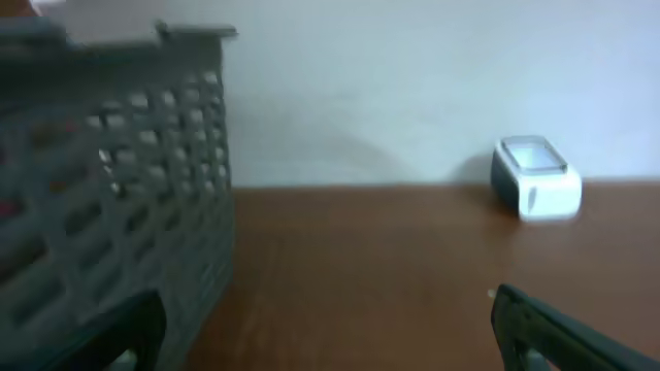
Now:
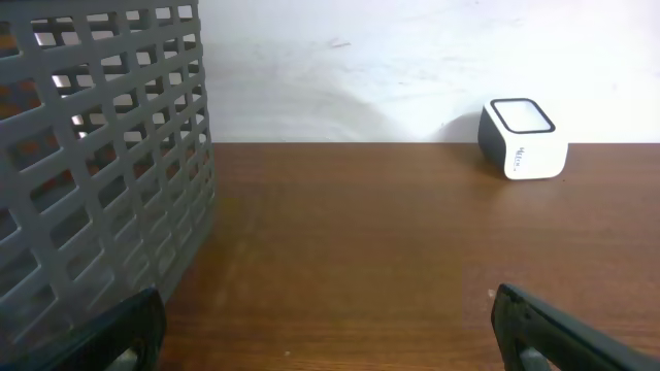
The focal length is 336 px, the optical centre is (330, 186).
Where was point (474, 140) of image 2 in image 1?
[487, 180]
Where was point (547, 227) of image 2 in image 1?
[566, 269]
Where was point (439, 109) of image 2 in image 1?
[450, 151]
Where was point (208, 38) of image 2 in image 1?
[231, 93]
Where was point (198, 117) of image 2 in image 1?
[221, 171]
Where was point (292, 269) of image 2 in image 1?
[309, 316]
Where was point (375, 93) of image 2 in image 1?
[387, 137]
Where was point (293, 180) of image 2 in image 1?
[309, 225]
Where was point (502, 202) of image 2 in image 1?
[519, 243]
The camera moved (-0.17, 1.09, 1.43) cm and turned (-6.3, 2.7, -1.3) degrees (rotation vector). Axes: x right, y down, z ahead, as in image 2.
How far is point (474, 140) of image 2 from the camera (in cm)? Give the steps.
Same point in image 1: (487, 180)
Lens distortion: small
Corrected for the turn = (487, 180) rotated by (6.3, -2.7, 1.3) degrees = (470, 147)
Disparity in y = 147 - 140 = 7 px, too small to triangulate
Depth by eye ≈ 61.9 cm
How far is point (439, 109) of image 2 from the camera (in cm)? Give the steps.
Same point in image 1: (450, 151)
Lens distortion: small
Corrected for the turn = (450, 151) rotated by (6.3, -2.7, 1.3) degrees = (435, 117)
Disparity in y = 117 - 109 = 8 px, too small to triangulate
Depth by eye ≈ 59.7 cm
